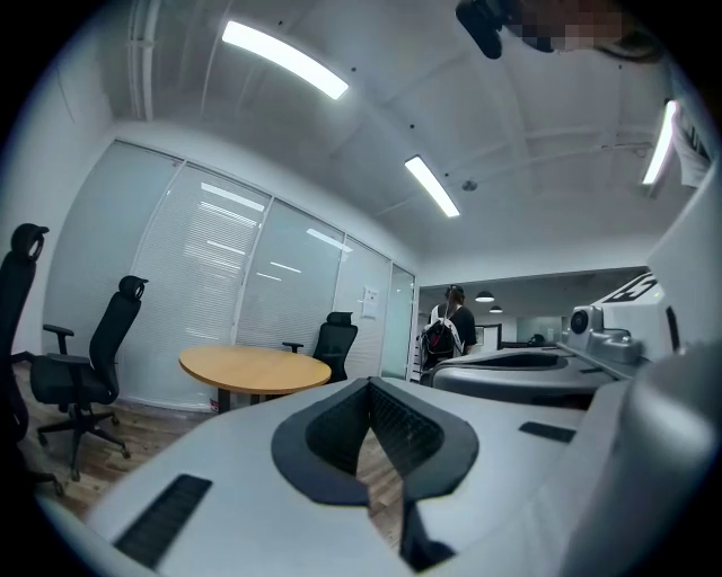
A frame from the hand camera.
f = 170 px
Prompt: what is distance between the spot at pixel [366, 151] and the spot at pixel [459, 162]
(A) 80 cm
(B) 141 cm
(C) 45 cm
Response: (B)

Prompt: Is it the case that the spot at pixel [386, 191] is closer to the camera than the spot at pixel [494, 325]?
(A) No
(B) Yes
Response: (A)

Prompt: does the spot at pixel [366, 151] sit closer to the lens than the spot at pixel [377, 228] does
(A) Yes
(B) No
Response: (A)

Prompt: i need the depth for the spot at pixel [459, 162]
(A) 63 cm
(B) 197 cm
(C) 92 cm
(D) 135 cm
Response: (B)

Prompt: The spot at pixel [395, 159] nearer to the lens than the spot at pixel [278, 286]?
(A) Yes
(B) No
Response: (B)

